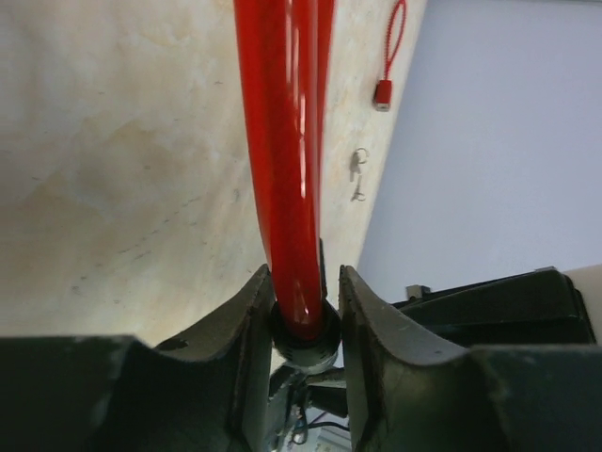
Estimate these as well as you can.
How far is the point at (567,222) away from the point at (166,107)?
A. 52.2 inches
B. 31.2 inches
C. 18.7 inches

B

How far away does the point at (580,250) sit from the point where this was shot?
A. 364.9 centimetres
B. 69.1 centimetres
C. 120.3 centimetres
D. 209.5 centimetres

B

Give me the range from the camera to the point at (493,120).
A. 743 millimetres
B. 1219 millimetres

A

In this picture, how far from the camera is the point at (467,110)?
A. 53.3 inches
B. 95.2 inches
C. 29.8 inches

C

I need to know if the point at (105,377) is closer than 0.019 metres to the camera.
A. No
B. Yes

A

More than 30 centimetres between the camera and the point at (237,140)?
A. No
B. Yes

A

